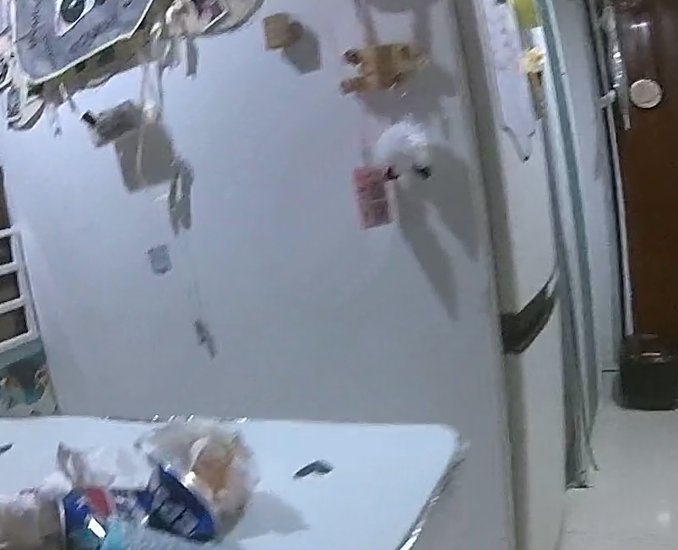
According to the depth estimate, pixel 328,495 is 41.1 cm from the camera.
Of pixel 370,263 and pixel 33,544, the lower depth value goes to pixel 33,544.
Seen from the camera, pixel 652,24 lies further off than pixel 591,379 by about 57.4 cm.
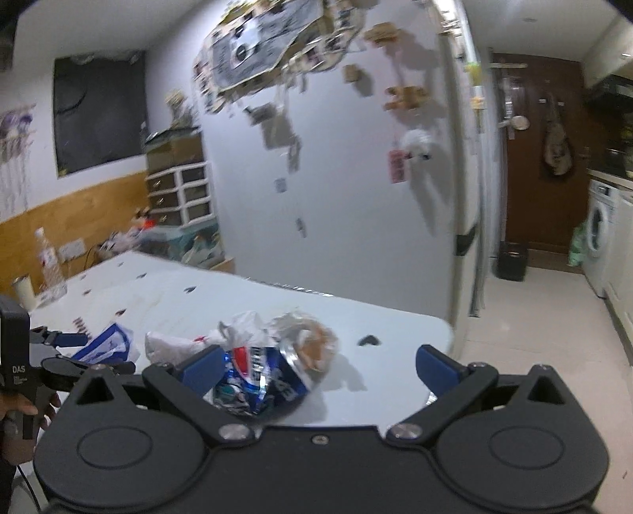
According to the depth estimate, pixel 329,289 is 121.1 cm from the camera.
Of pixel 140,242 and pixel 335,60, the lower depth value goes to pixel 335,60.
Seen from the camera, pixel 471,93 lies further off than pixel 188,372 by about 77.2 cm.
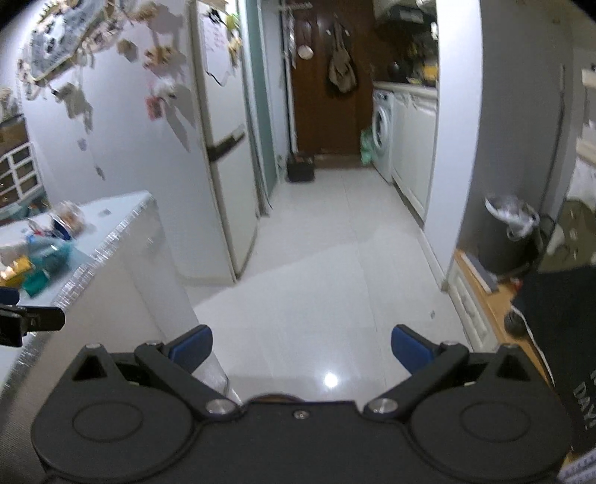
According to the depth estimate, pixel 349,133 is 284.8 cm from the camera.
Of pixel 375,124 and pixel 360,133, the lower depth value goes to pixel 375,124.
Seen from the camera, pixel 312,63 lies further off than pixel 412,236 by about 71.3 cm.
